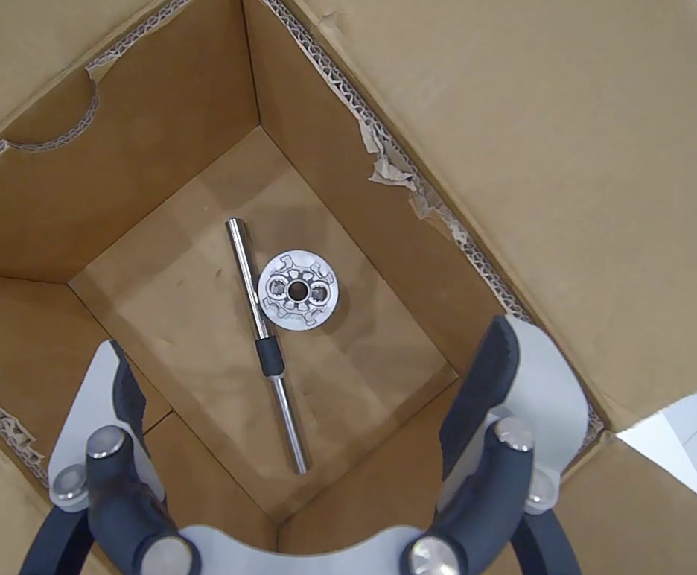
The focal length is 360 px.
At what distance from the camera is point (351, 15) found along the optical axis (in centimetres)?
16.3

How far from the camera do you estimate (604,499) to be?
0.173 meters

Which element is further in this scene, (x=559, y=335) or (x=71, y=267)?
(x=71, y=267)

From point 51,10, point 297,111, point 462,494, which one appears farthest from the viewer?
point 297,111

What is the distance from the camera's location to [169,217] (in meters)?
0.302

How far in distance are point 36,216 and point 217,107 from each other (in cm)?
13.6

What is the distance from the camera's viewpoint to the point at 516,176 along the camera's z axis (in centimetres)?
16.5

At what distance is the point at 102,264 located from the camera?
29.2 centimetres

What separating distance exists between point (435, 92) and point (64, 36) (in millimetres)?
166

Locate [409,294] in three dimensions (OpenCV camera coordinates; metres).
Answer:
(0.049, 0.009, 0.299)

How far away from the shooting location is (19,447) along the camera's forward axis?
5.87 inches

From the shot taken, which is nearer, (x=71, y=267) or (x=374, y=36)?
(x=374, y=36)

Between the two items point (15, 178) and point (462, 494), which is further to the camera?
point (15, 178)

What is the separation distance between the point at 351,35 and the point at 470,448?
17.4 centimetres

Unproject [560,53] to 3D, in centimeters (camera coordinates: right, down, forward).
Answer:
(8.8, -9.6, 15.2)

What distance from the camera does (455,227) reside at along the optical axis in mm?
178

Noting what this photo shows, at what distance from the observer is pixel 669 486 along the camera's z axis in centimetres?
16.6

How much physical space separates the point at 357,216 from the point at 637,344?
18.3 centimetres

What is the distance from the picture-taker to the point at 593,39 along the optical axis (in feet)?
0.487

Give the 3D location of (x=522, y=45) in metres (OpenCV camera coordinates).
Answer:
(0.073, -0.101, 0.154)

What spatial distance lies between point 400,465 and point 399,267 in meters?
0.149

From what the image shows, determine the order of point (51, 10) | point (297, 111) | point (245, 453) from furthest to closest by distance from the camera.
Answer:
1. point (245, 453)
2. point (297, 111)
3. point (51, 10)
